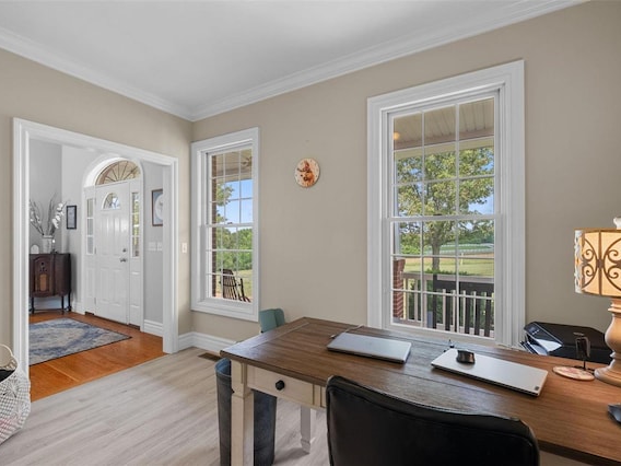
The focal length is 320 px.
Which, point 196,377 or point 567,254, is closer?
point 567,254

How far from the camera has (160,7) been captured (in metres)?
2.03

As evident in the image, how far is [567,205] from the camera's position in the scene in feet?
6.41

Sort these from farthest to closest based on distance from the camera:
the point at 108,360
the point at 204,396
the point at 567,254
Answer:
the point at 108,360, the point at 204,396, the point at 567,254

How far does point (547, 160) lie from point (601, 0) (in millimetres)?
918

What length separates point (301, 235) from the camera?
2940 mm

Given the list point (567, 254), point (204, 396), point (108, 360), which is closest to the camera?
point (567, 254)

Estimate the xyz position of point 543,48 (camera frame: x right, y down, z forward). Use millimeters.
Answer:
(1448, -1147, 2025)

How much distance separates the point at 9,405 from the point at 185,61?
2.76m

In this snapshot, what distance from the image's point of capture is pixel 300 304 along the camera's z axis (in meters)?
2.94

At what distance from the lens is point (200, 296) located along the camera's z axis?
366 centimetres

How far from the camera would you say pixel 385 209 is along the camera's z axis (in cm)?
258

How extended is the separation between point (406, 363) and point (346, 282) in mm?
1475

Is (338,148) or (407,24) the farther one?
(338,148)

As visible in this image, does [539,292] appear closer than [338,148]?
Yes

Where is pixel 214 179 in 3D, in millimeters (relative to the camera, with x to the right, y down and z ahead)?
(-1134, -624, 3714)

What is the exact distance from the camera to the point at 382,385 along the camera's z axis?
1.05 metres

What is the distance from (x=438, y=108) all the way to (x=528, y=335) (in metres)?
1.66

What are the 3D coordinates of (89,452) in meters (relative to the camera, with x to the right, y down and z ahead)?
(-1.34, 1.32, 1.88)

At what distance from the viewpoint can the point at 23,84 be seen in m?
2.39

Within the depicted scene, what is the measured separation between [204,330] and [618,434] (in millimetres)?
3488

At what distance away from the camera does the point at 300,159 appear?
9.68ft

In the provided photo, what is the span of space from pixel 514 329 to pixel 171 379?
9.14ft
